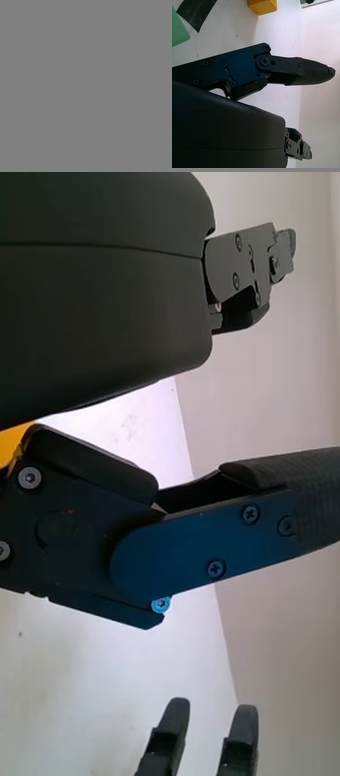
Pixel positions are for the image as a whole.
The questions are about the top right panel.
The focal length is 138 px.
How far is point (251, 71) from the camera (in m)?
0.09
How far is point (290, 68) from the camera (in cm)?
9.4
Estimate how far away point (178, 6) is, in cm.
15.1
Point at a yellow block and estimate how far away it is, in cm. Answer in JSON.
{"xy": [261, 6], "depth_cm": 26.4}
